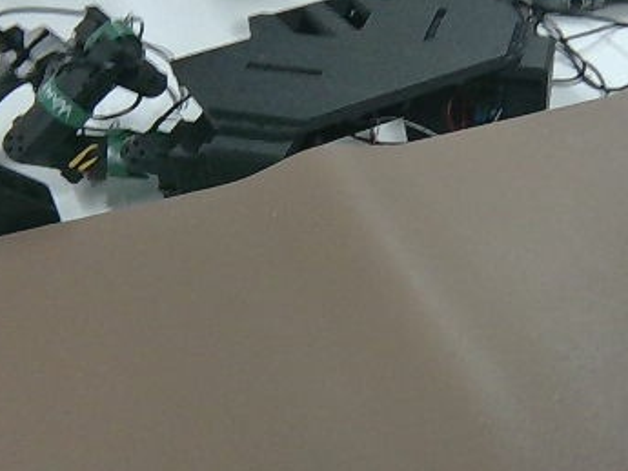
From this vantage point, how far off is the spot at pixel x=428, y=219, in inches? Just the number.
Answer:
17.9
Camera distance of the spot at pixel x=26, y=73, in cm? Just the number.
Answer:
64.5
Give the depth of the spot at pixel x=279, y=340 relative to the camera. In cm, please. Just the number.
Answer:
39.9
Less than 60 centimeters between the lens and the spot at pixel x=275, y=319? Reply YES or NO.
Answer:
YES
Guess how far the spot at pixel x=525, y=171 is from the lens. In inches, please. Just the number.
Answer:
18.7
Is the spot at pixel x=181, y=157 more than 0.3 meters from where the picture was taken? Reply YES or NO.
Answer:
YES
